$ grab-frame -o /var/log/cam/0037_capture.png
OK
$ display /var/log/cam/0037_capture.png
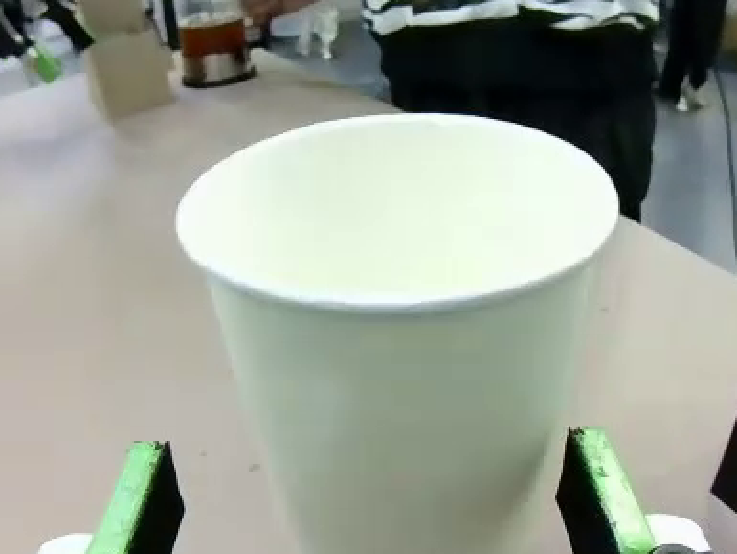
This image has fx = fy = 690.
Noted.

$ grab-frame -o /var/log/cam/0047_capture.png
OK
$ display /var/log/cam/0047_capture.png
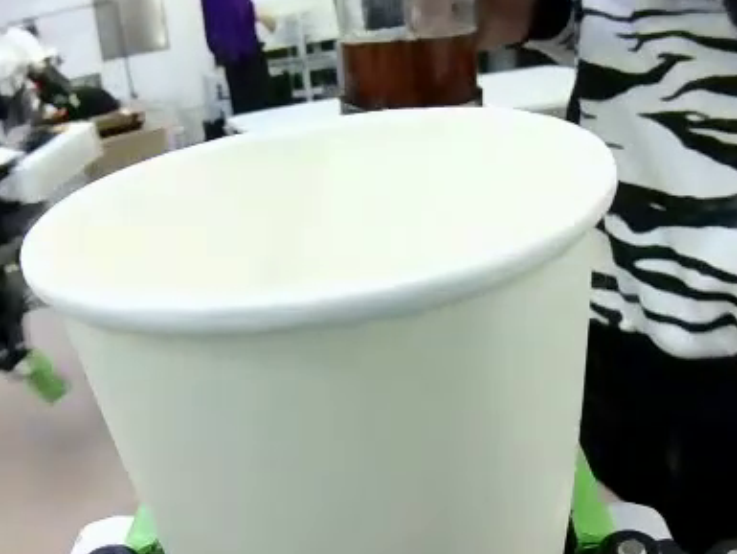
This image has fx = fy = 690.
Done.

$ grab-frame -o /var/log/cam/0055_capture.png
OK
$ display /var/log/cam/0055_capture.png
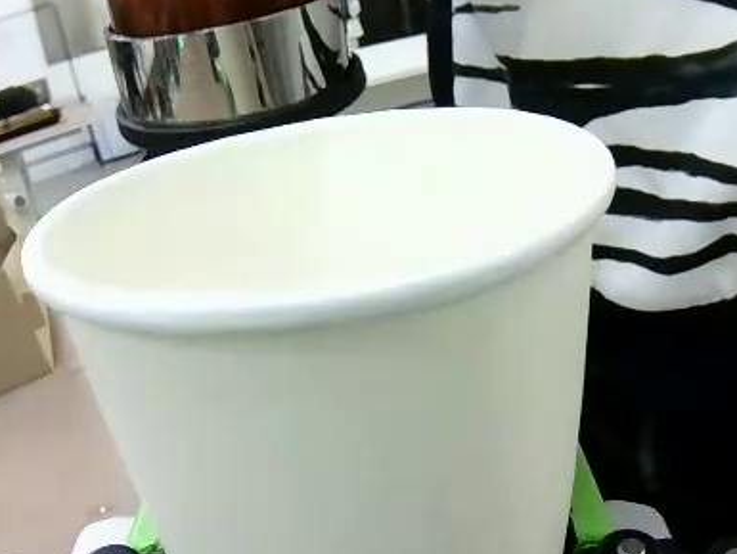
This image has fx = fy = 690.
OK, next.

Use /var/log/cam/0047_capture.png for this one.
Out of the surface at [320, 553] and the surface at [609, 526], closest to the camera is the surface at [320, 553].
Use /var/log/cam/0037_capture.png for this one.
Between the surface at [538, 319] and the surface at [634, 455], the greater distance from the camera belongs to the surface at [634, 455].
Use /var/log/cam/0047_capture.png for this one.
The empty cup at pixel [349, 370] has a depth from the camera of 6.2 cm.
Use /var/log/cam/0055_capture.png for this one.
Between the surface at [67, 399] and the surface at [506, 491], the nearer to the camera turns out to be the surface at [506, 491].
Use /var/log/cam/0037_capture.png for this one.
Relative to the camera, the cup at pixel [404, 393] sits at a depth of 11.6 cm.
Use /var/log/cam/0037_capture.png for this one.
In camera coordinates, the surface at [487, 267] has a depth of 16.7 cm.
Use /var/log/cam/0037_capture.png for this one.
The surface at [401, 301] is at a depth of 10.5 cm.
